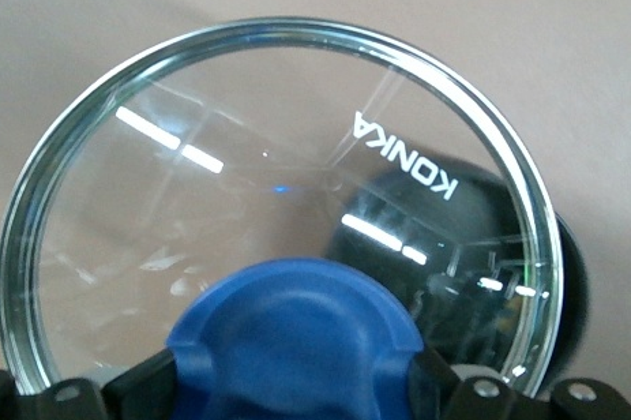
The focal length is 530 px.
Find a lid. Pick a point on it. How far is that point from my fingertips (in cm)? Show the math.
Where the fingertips would meet: at (307, 351), depth ≈ 16.4 cm
Lid: at (274, 158), depth ≈ 35.8 cm
Ahead = object depth - fingertip depth = 35.8 - 16.4 = 19.4 cm
Right of the fingertips ≈ -3.5 cm
Down from the fingertips ≈ -5.7 cm
Straight-line distance = √(ahead² + right² + down²) = √(19.4² + (-3.5)² + (-5.7)²) = 20.5 cm
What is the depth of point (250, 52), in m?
0.36
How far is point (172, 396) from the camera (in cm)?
11.9
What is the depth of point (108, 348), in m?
0.28
